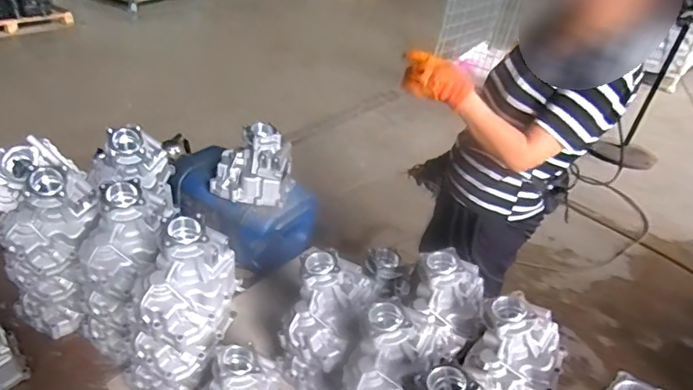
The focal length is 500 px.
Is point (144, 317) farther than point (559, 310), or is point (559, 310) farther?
point (559, 310)

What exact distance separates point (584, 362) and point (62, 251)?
75.08 inches

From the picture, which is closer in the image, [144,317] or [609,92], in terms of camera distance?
[144,317]

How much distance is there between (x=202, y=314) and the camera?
3.332ft

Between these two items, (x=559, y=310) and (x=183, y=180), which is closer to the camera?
(x=183, y=180)

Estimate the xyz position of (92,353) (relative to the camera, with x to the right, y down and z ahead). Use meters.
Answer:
(-0.668, 0.417, 1.222)

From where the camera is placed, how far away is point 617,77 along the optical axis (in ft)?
3.768

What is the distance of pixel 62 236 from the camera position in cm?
113.2

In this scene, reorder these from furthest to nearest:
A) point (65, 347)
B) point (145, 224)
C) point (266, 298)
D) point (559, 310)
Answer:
point (559, 310), point (266, 298), point (65, 347), point (145, 224)

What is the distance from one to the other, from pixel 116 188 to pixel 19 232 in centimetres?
26.8

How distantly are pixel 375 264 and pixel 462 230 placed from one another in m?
0.268

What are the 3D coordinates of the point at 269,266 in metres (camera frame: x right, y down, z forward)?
(-0.253, 0.233, 1.600)

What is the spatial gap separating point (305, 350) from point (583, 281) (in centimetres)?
182.8

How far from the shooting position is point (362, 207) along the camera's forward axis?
8.991ft

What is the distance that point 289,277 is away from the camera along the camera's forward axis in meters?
1.491

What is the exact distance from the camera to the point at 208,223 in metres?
1.525

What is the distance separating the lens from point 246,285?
1.571m

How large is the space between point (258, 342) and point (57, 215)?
0.678 metres

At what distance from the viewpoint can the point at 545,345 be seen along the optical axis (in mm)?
1145

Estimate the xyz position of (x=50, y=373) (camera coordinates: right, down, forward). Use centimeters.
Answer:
(-77.2, 46.6, 119.3)

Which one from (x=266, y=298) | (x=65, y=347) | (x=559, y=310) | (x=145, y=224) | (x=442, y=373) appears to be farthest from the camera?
(x=559, y=310)

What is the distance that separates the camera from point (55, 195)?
1037mm

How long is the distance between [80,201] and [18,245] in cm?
17.7
